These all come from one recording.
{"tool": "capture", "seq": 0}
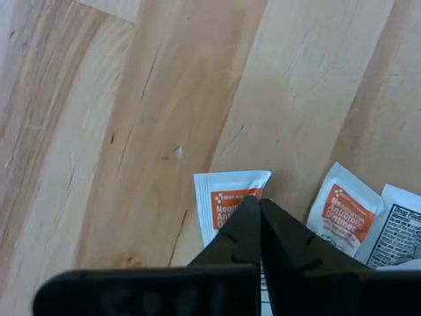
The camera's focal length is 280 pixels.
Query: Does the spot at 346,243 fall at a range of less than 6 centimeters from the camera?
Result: no
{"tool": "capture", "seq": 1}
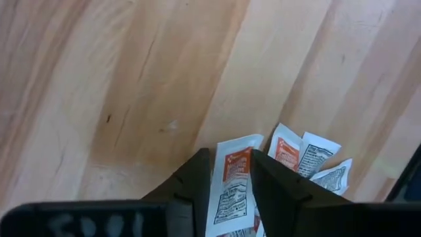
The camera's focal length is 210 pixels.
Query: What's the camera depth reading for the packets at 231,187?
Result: 12.1 centimeters
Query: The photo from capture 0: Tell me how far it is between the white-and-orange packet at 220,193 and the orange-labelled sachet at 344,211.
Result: 5.0 centimeters
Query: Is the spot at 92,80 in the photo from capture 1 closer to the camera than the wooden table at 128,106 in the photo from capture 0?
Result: yes
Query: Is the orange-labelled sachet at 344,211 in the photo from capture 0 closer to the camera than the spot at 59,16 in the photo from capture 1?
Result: no
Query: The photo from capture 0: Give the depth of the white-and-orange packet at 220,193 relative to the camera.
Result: 11.5 centimeters
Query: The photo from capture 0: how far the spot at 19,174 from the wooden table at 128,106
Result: 5.5 centimeters
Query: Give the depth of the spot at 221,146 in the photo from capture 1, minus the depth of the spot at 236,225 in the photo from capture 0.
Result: 3.1 centimeters
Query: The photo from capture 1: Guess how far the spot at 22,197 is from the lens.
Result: 8.1 centimeters
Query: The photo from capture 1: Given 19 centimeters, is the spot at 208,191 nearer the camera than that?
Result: yes
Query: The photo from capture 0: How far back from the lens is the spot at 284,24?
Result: 10.4 centimeters
